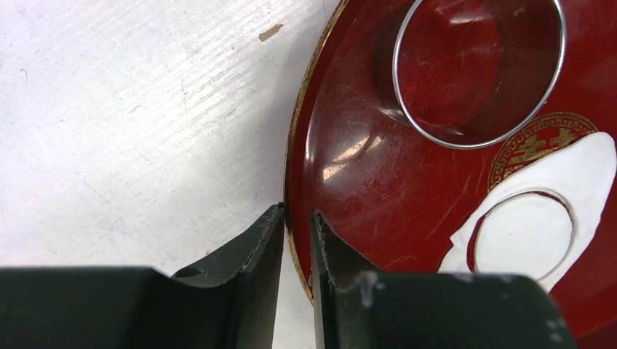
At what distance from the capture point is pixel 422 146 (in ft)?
0.547

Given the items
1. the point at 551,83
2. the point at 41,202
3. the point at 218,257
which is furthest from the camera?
the point at 41,202

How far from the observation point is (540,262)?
197 millimetres

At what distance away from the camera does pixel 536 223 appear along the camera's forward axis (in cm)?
18.7

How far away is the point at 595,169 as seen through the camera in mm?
179

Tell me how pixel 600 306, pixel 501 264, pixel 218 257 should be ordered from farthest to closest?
pixel 600 306, pixel 501 264, pixel 218 257

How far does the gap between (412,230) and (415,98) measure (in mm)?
74

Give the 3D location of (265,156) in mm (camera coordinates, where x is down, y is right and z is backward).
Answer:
(-11, -22, -165)

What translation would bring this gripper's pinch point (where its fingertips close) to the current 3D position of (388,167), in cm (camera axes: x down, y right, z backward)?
(-2.3, 4.9, -1.9)

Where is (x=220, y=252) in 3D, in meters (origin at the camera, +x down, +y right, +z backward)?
(0.021, -0.025, -0.090)

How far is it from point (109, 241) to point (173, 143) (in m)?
0.069

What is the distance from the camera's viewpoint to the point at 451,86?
0.514 feet

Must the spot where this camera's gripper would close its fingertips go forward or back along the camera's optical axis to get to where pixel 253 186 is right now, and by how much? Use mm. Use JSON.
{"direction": "forward", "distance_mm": 21}

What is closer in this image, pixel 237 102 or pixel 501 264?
pixel 237 102

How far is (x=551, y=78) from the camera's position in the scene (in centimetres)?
14.0

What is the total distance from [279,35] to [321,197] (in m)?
0.082

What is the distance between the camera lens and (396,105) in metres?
0.158

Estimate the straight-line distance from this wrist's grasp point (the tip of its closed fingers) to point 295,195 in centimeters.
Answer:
1.1

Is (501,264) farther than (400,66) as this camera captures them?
Yes

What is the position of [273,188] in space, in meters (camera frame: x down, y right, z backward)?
(0.005, -0.018, -0.171)

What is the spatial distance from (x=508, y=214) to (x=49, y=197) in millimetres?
255

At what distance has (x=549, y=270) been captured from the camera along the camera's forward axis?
0.655ft

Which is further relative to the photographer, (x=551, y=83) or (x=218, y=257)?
(x=551, y=83)

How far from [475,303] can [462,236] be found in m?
0.174

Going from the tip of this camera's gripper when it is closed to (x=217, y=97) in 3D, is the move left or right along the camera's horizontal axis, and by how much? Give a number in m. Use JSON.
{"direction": "left", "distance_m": 0.039}

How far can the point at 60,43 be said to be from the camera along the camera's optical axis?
141 mm

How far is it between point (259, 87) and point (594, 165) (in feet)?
0.633
